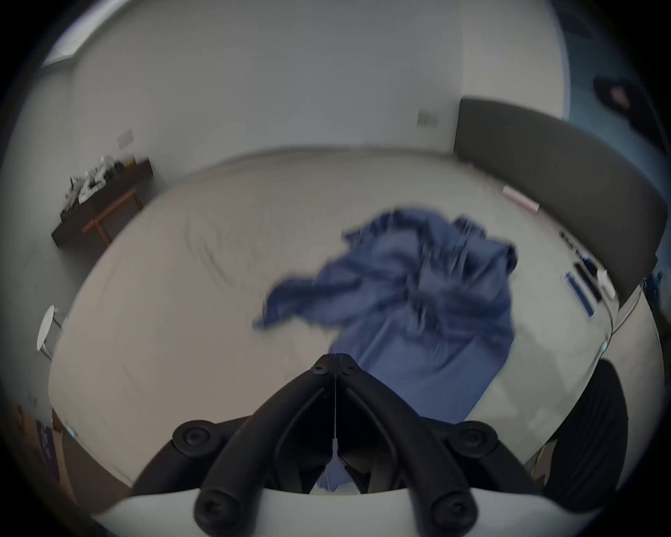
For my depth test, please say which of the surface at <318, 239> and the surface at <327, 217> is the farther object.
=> The surface at <327, 217> is further away.
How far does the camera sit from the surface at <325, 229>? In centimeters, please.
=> Maybe 42.2 cm.
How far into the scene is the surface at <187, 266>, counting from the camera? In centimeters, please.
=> Around 34.7 cm.
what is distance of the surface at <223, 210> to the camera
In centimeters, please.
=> 52.2 cm.
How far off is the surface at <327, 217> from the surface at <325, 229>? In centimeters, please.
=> Around 5.4 cm, point to point.
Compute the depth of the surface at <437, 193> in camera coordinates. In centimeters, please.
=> Roughly 57.9 cm from the viewpoint.
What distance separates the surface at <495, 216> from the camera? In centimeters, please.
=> Looks like 48.8 cm.
